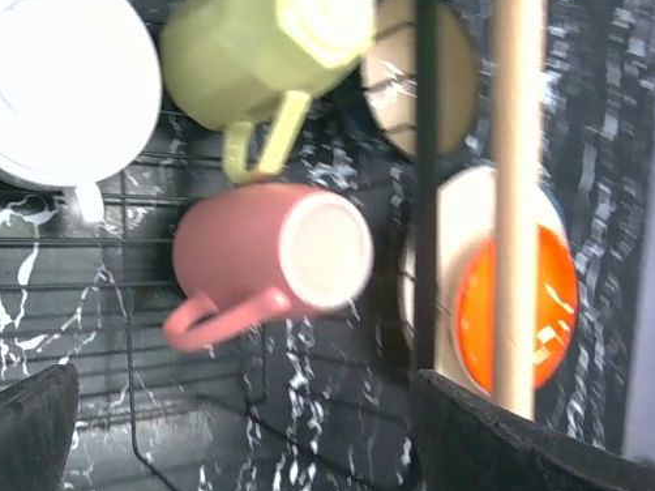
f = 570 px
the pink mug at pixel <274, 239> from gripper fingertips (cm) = 13.4
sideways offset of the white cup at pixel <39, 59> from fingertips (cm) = left: 9.4
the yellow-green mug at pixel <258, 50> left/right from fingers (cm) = right: 0.6
